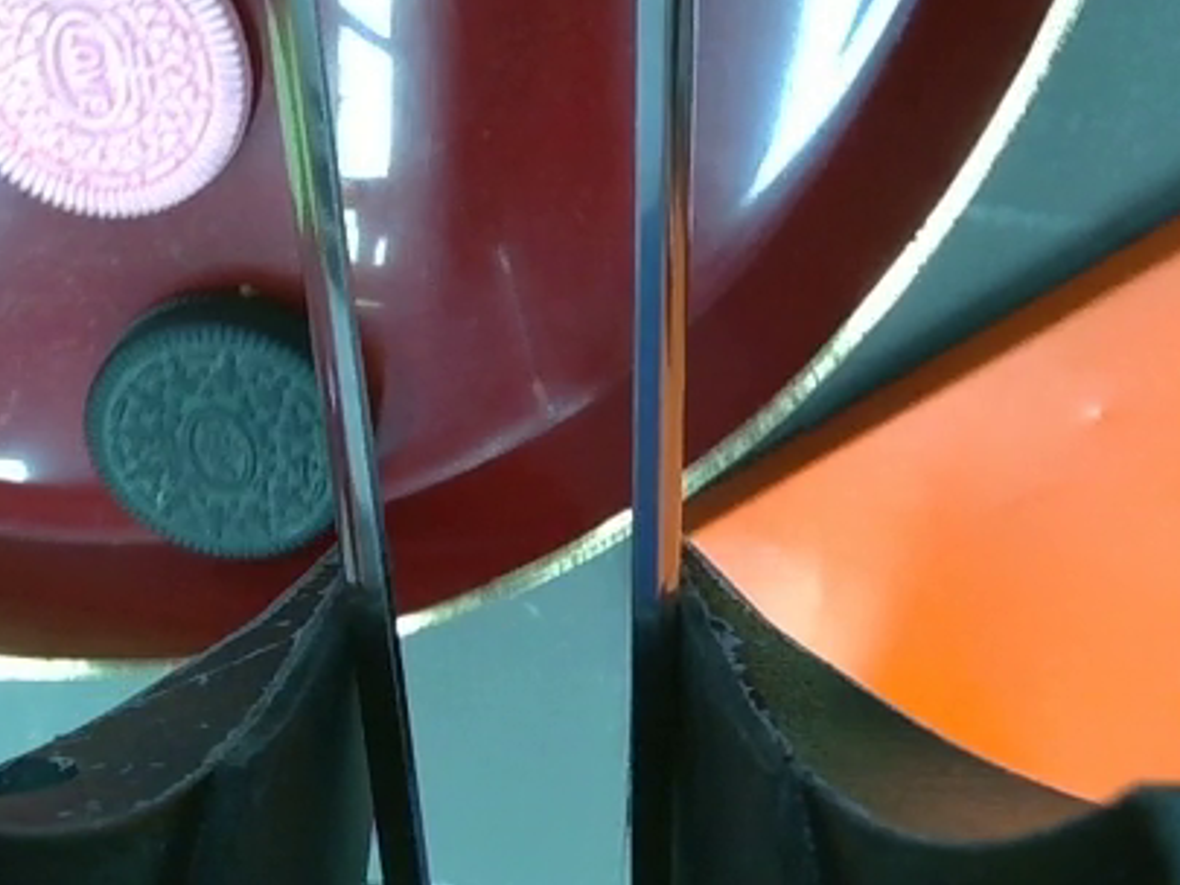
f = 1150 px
(1) Should the operator aim the camera further left or right to push the red plate near (869, 42) out of the frame sooner?
(1) left
(2) right
Solution: (1)
(2) Suppose the planner mirrors the frame horizontally. Which side, right or left, holds the black cookie?
(1) left
(2) right
Solution: (2)
